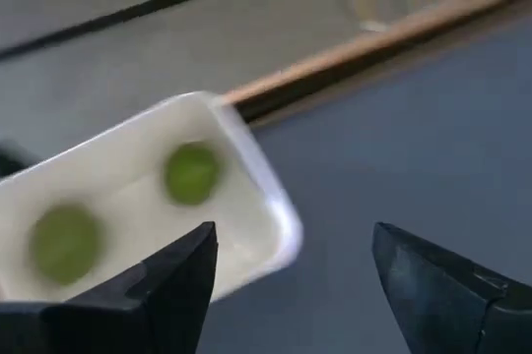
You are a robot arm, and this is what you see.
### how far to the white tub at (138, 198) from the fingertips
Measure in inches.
8.5

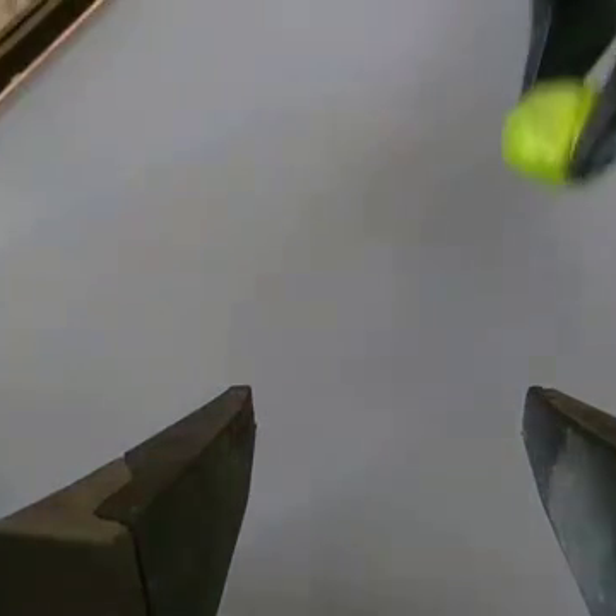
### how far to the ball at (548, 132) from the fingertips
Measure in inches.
6.9

